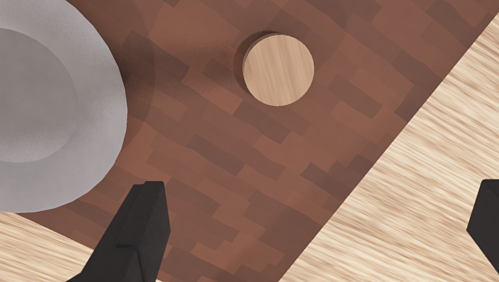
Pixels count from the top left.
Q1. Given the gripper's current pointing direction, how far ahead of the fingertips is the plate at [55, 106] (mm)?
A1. 189 millimetres

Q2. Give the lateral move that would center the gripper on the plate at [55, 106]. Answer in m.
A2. left by 0.191 metres

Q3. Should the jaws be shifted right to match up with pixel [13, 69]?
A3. no

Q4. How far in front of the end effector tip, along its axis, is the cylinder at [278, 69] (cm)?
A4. 19.3 centimetres

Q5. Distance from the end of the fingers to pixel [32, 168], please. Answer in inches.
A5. 11.7 inches

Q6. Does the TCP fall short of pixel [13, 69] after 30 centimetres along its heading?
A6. no

